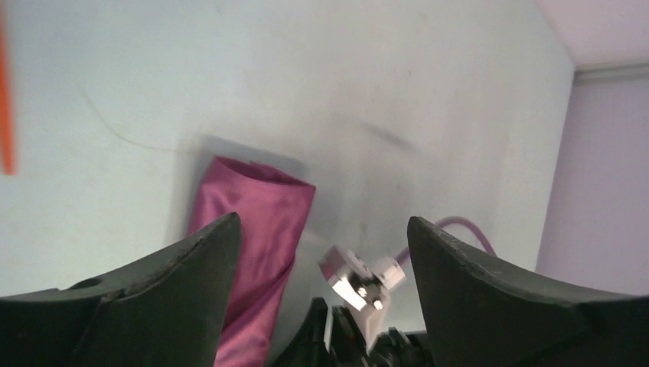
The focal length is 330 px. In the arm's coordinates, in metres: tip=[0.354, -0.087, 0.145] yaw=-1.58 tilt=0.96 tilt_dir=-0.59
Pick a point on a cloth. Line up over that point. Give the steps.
Cloth: pixel (249, 189)
Where the gripper would land: (223, 193)
Error right in the image ≈ 0.020 m
Error up in the image ≈ 0.002 m
Image right, in the arm's axes = (cos(yaw), sin(yaw)) = (cos(-1.58), sin(-1.58)) = (-0.009, -1.000)
Image up, in the arm's axes = (-sin(yaw), cos(yaw)) = (1.000, -0.009)
Move = error right × image right + error up × image up = 0.020 × (-0.009, -1.000) + 0.002 × (1.000, -0.009) = (0.002, -0.020) m
Target = tip + move = (0.354, -0.087) + (0.002, -0.020) = (0.356, -0.107) m
Length of the move = √(0.002² + (-0.020)²) = 0.02010 m
Lined up already (within 0.02 m)? 0.02010 ≥ 0.02, so no
